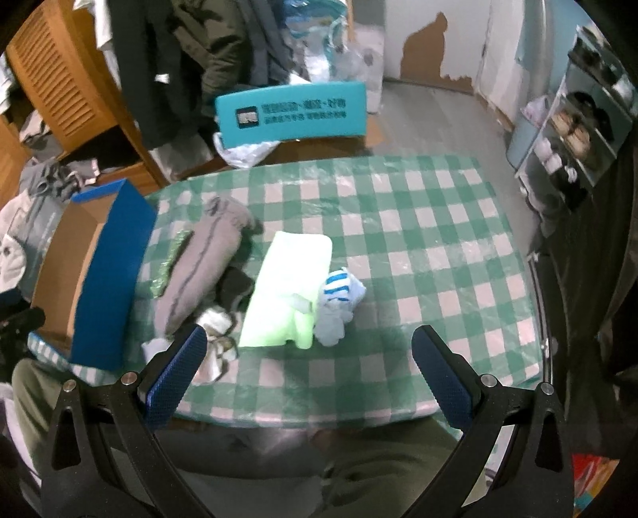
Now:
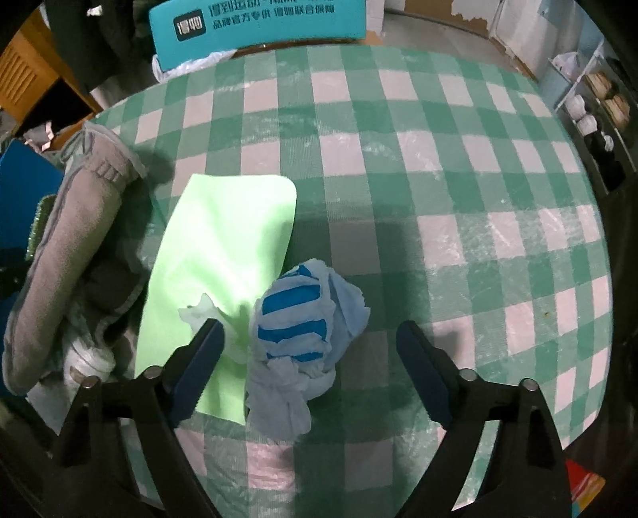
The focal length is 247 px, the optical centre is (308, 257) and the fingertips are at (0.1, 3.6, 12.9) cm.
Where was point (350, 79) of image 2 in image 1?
[356, 181]
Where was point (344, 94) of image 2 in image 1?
[353, 190]
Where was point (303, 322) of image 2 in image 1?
[342, 286]
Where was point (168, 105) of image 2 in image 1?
[251, 186]
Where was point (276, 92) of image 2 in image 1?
[318, 188]
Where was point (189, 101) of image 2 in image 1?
[266, 187]
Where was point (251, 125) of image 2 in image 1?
[306, 207]
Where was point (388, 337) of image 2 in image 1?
[376, 305]
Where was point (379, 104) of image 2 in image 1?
[371, 196]
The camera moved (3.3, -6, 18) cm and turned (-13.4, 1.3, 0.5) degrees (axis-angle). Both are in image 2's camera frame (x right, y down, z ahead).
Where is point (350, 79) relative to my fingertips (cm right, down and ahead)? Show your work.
In image 1: (356, 181)
Lens distortion: too large to triangulate
Depth by eye ~ 16.8 cm
Right of the camera ~ 3.6 cm
Down from the camera ~ -15.3 cm
Offset = (right, down, depth) - fingertips = (3.6, -15.3, 16.8) - (0.1, 3.6, 12.9) = (3.5, -18.9, 3.9) cm
Would closing now pinch that exact spot? no
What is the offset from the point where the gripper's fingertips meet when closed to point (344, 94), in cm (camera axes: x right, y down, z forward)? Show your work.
In image 1: (353, 190)
Lens distortion: too large to triangulate
Depth by eye ~ 16.9 cm
Right of the camera ~ 2.9 cm
Down from the camera ~ -13.5 cm
Offset = (right, down, depth) - fingertips = (2.9, -13.5, 16.9) - (0.1, 3.6, 12.9) = (2.8, -17.1, 4.0) cm
Would closing now pinch that exact spot? no
